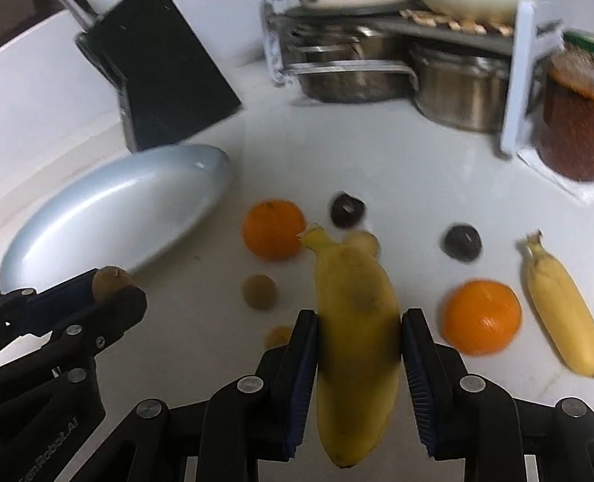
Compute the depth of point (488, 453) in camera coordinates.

0.048 metres

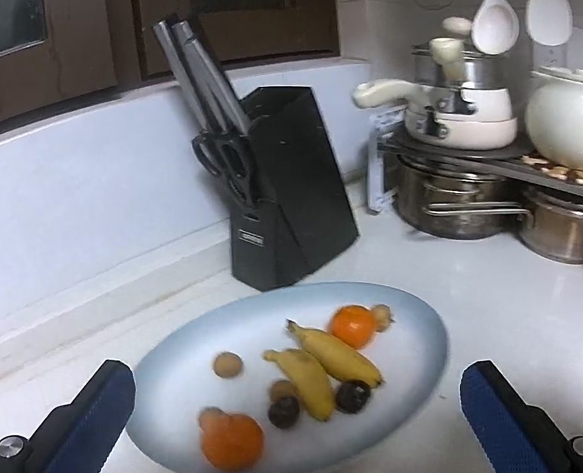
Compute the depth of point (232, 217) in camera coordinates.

0.479 metres

